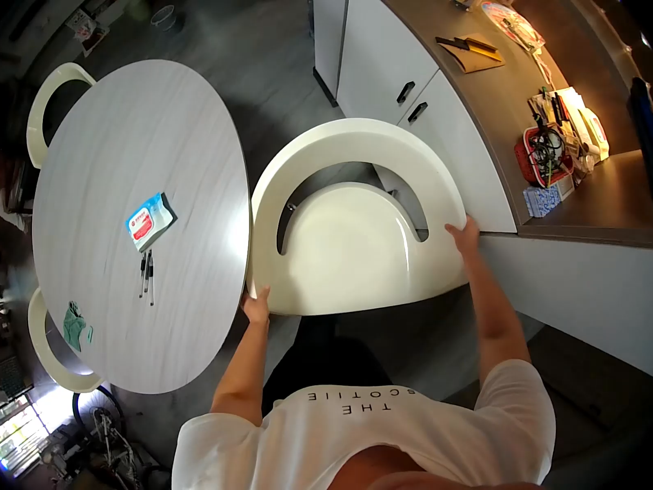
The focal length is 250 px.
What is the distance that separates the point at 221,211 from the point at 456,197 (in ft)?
1.861

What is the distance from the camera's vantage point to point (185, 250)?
1.791ft

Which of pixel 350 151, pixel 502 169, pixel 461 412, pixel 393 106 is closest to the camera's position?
pixel 461 412

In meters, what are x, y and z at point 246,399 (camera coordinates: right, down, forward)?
(-0.136, 0.268, 0.356)

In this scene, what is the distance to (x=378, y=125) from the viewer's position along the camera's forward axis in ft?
1.808

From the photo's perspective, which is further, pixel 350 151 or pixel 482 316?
pixel 350 151

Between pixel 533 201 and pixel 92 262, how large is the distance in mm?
1169

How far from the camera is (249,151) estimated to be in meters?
1.297

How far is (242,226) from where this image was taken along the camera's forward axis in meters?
0.547

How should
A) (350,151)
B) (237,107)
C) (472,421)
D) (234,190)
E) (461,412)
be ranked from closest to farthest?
1. (472,421)
2. (461,412)
3. (234,190)
4. (350,151)
5. (237,107)

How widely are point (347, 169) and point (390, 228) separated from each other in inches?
22.92

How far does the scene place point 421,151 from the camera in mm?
543

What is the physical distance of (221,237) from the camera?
545mm

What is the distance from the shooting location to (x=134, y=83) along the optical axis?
0.487 m

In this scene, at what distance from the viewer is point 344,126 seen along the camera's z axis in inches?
21.84

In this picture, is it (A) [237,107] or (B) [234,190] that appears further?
(A) [237,107]

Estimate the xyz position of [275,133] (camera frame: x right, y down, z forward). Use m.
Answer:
(-0.282, -0.626, 1.292)

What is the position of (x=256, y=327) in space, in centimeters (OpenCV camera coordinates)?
(-16.0, 19.3, 54.4)

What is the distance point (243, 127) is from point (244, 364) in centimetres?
127.5

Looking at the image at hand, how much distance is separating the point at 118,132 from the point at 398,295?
1050 millimetres

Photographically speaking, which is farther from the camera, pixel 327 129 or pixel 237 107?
pixel 237 107

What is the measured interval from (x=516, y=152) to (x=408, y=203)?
657 millimetres

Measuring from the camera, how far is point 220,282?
55.0 cm
